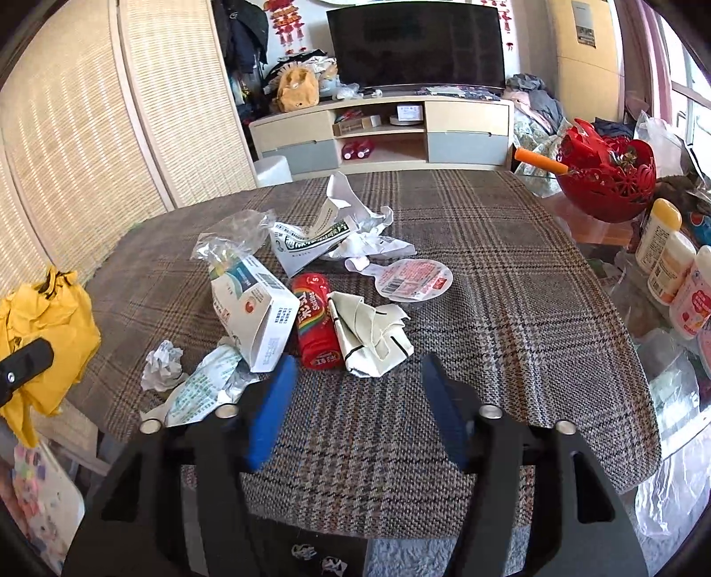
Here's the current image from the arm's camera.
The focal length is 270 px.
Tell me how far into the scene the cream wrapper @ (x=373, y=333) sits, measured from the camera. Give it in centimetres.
It's about 18.6 centimetres away.
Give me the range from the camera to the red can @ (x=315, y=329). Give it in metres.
Close to 0.204 metres.
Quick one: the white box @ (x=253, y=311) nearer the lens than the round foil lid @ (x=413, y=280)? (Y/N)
Y
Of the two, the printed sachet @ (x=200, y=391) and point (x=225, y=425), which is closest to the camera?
Closer: point (x=225, y=425)
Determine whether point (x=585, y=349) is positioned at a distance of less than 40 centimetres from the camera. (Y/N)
Y
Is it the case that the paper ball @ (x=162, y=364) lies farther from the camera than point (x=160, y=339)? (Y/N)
N
